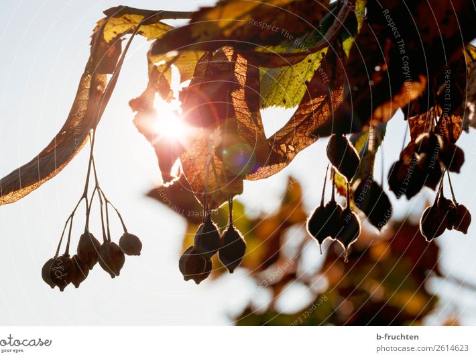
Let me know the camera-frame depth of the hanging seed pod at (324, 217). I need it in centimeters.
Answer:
22.8 centimeters
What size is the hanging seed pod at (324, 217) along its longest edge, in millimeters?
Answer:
25 millimeters
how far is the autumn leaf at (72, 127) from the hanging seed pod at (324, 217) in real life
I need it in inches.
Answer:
3.1 inches
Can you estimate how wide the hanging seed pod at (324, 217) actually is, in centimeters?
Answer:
0.8 centimeters
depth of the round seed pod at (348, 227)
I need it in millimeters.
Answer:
223 millimeters
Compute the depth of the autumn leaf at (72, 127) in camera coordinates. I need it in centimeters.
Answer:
24.3 centimeters
